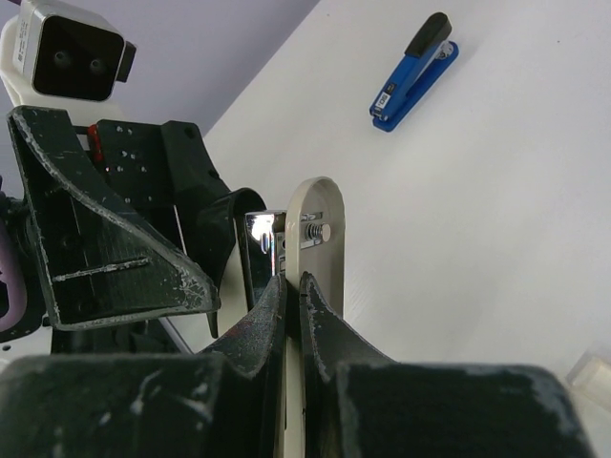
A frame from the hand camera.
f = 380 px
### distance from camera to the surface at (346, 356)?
7.4 cm

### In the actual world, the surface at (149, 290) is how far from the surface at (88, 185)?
5.2 cm

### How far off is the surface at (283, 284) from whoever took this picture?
12.8 cm

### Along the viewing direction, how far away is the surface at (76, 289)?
16.3 cm

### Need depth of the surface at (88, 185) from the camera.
15.6 cm

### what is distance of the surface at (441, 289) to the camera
38.4 cm

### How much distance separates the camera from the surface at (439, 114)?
47.0 cm

